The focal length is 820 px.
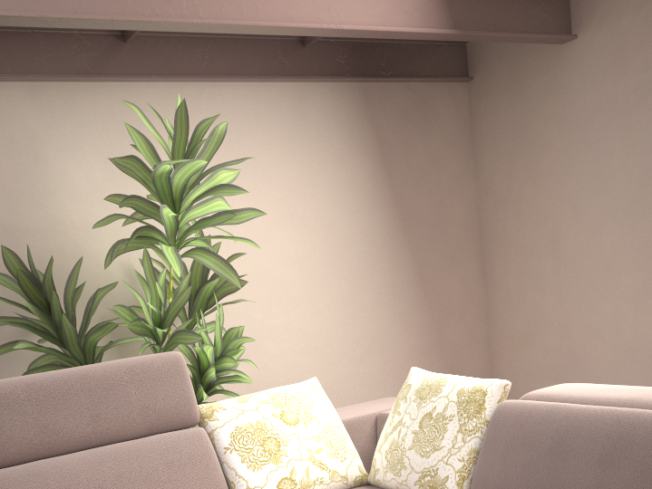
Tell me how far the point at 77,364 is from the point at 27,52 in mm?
1269

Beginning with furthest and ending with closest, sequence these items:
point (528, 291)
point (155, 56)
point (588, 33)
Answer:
point (528, 291) > point (588, 33) > point (155, 56)

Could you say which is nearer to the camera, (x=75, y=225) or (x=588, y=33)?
(x=75, y=225)

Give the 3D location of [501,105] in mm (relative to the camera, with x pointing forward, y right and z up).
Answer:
(4519, 890, 680)

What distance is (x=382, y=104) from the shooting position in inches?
173

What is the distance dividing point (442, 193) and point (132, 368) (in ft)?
7.82

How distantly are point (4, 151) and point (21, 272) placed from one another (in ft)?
2.13

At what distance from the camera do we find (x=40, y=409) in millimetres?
2440

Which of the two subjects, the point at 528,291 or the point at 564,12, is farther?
the point at 528,291

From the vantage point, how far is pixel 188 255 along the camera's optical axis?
3064 millimetres

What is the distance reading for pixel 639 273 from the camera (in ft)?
12.6

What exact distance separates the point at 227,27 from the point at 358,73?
1.26 meters

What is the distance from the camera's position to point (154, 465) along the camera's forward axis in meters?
2.50

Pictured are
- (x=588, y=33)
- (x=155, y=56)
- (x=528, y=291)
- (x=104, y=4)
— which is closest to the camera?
(x=104, y=4)

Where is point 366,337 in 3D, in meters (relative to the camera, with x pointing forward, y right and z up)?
(4.23, 0.21, -0.47)

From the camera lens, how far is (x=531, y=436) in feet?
7.44

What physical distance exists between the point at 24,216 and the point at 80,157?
349mm

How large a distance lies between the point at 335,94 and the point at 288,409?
6.39 feet

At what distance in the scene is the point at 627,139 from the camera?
3.88 metres

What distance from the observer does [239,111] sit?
397 centimetres

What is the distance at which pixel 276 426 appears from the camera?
8.89 ft

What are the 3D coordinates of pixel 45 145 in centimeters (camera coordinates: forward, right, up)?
(348, -113, 39)

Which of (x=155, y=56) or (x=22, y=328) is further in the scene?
(x=155, y=56)
